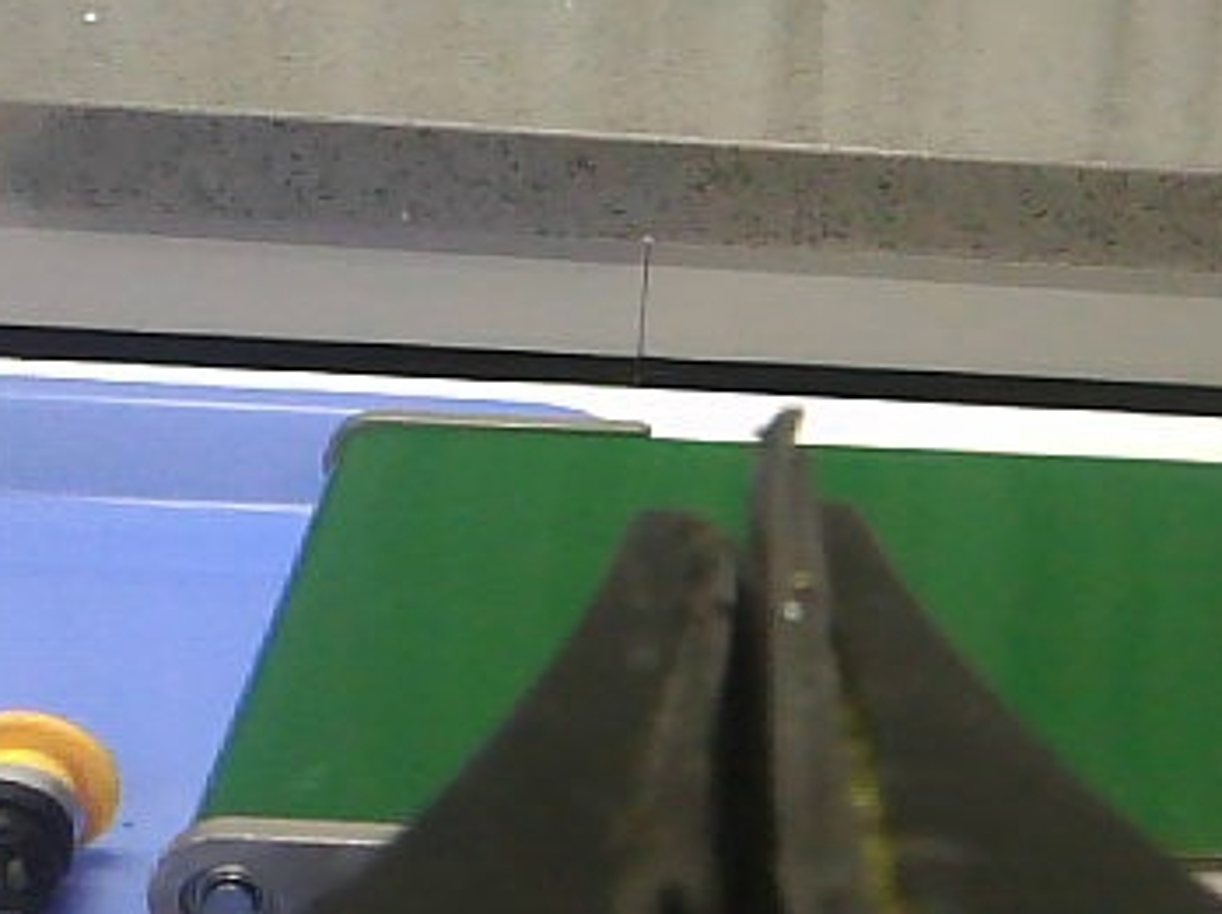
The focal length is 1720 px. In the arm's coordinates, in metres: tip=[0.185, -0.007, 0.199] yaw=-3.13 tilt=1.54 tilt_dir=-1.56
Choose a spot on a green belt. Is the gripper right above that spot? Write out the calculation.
Green belt: pixel (1094, 639)
Spot straight below the gripper: below the picture
Error right in the picture ≈ 0.093 m
Error up in the picture ≈ 0.212 m
Picture right, in the arm's axes = (cos(yaw), sin(yaw)) = (cos(-3.13), sin(-3.13)) = (-1.000, -0.012)
Picture up, in the arm's axes = (-sin(yaw), cos(yaw)) = (0.012, -1.000)
Move = error right × picture right + error up × picture up = 0.093 × (-1.000, -0.012) + 0.212 × (0.012, -1.000) = (-0.090, -0.213) m
Target = tip + move = (0.185, -0.007) + (-0.090, -0.213) = (0.095, -0.220) m
Distance to move = √((-0.090)² + (-0.213)²) = 0.231 m
Lined up (within 0.02 m)? 0.231 ≥ 0.02, so no
